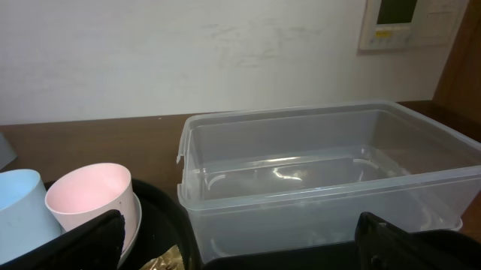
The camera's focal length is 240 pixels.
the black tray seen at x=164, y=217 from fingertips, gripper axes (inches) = 3.8 left; 6.2 down; 6.6 forward
